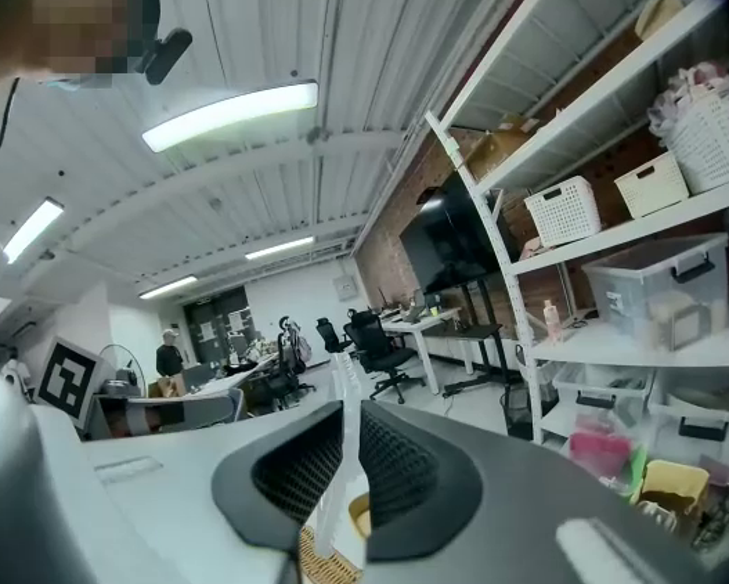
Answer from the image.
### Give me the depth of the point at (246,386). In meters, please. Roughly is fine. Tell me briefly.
From the viewpoint of this photo, the point at (246,386) is 2.15 meters away.

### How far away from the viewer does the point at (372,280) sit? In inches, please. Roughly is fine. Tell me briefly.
In this image, the depth of the point at (372,280) is roughly 176 inches.

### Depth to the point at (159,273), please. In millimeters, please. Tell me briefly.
The point at (159,273) sits 2920 millimeters from the camera.

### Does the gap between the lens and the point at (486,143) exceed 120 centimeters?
no

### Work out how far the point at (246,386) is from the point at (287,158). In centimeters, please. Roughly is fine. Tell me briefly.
A string stretched from the point at (246,386) to the point at (287,158) would measure 253 centimeters.

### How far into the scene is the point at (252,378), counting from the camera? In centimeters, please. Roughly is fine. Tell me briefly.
The range from the camera to the point at (252,378) is 212 centimeters.

